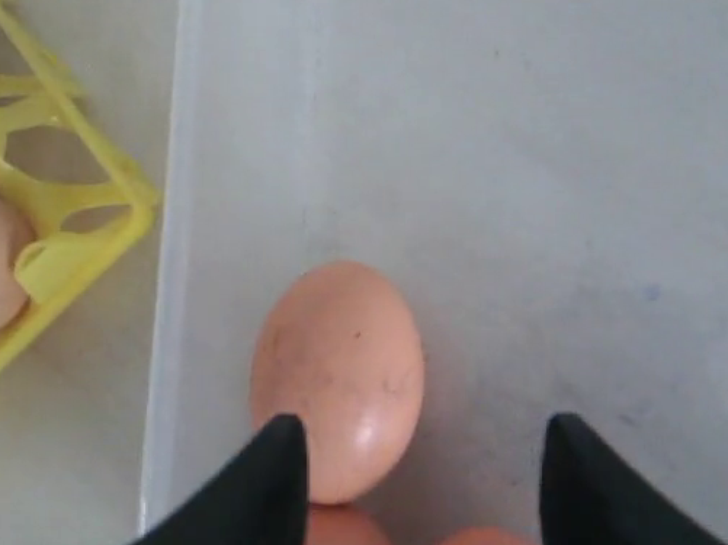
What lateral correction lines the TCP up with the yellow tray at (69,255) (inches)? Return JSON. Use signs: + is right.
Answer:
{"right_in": -3.8}
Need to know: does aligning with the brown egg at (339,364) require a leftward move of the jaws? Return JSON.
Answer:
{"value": true}
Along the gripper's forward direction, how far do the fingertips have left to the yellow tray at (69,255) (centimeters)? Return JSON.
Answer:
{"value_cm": 8.6}
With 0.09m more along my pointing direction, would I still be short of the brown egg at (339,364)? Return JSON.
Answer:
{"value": false}
